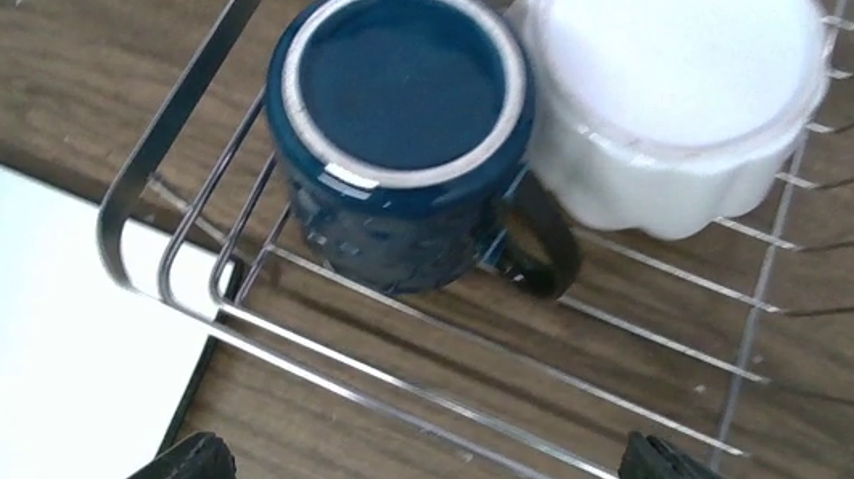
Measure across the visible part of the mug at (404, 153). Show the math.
Real span ~ 7.5 cm
Edge pixels: (288, 184), (533, 119)
Span in pixels = sqrt((533 - 288)**2 + (184 - 119)**2) = 253 px
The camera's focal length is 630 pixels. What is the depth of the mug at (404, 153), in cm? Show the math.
Depth = focal length * real span / span in pixels = 630 * 7.5 / 253 = 18.7 cm
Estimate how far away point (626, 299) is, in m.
0.282
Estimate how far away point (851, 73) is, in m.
0.321
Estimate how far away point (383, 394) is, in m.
0.267
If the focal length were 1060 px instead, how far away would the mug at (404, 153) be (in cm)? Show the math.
Depth = focal length * real span / span in pixels = 1060 * 7.5 / 253 = 31.4 cm
